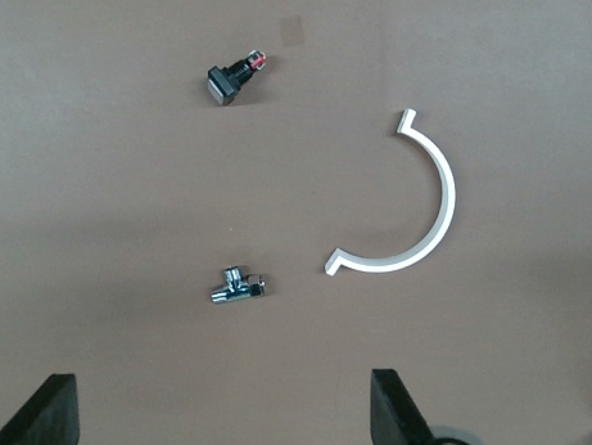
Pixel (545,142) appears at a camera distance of 536 millimetres.
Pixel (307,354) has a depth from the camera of 583 millimetres.
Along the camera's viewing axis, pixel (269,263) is 563 millimetres out.
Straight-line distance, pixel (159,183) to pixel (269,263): 151 millimetres.
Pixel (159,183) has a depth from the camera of 546 millimetres.
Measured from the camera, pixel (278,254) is 561 millimetres away.
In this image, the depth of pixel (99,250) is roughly 561 millimetres.
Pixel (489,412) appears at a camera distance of 594 millimetres.
